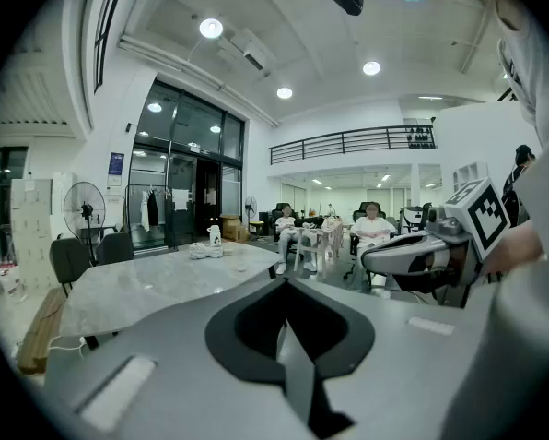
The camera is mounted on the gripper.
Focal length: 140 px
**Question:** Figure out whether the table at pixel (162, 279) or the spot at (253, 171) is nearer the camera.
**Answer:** the table at pixel (162, 279)

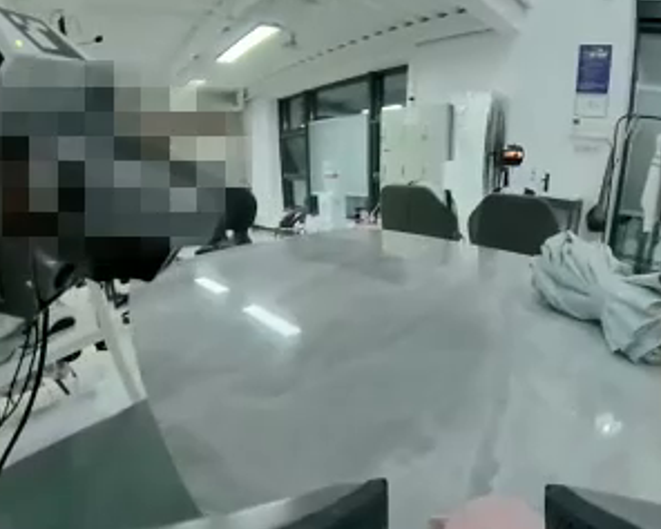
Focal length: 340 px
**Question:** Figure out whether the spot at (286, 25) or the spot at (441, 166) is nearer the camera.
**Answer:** the spot at (441, 166)

